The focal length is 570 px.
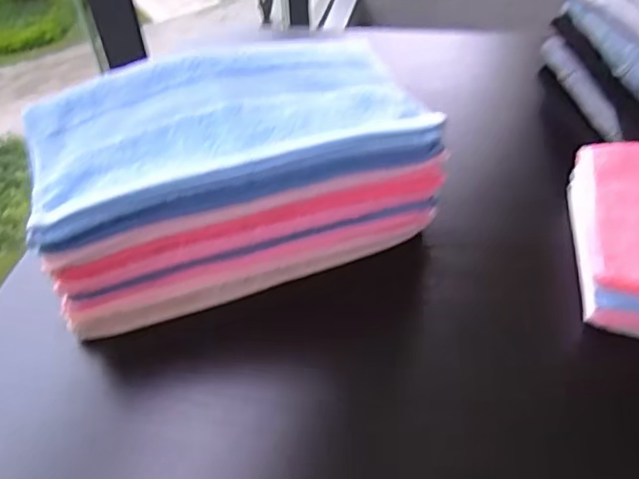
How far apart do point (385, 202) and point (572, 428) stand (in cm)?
46.6

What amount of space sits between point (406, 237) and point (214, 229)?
194 millimetres

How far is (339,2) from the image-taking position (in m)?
2.515

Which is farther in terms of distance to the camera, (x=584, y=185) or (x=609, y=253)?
(x=584, y=185)

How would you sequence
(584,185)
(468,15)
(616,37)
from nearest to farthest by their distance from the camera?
1. (584,185)
2. (616,37)
3. (468,15)

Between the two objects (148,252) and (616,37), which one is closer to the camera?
(148,252)

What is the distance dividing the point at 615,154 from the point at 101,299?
479 mm

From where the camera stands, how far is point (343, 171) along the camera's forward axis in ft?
1.562

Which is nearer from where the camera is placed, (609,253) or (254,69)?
(609,253)

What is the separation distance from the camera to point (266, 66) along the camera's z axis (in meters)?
0.532

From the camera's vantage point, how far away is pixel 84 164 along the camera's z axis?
1.487 ft

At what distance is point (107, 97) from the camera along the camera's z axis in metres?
0.507

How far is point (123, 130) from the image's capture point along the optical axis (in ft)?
1.558

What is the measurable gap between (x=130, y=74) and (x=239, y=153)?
15.5cm

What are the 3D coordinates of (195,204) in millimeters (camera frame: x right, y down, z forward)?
(-99, -28, 451)

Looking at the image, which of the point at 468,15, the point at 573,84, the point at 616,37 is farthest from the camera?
the point at 468,15

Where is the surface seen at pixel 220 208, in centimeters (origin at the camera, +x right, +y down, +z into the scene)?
(-8.1, -2.5, 46.5)

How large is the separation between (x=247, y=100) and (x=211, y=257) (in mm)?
139

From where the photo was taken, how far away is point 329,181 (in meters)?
0.476

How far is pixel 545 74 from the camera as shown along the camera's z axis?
814 mm

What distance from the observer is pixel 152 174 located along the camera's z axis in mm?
435

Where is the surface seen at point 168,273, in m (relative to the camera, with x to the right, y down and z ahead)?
(-0.131, 0.029, 0.485)

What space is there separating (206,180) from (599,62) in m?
0.496
